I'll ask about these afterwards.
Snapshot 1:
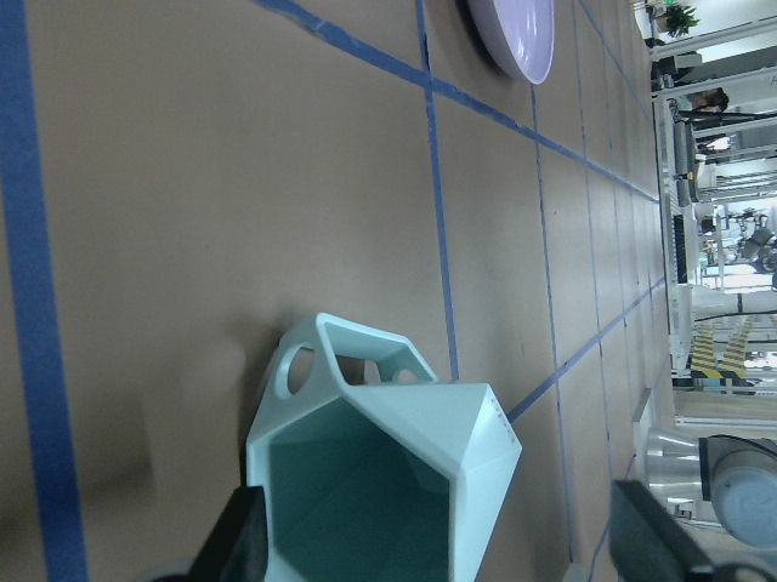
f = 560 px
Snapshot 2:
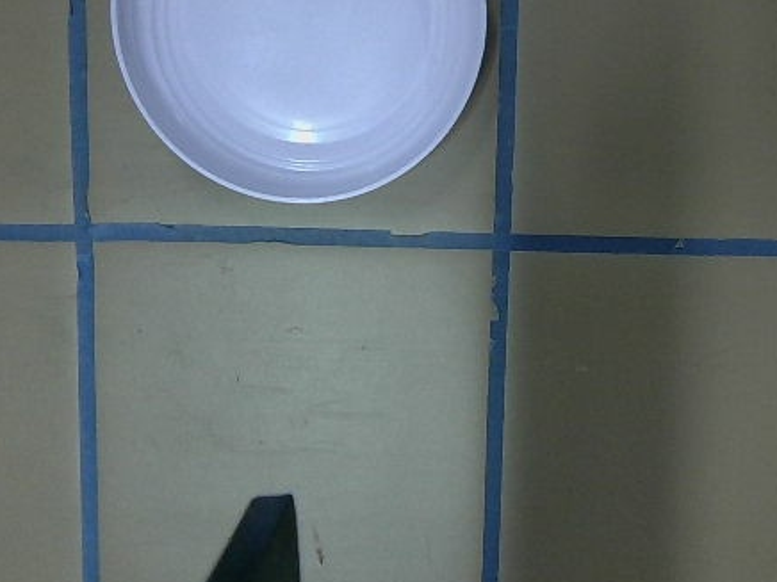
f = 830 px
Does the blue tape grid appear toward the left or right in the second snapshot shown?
right
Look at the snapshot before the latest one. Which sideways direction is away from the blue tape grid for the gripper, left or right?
right
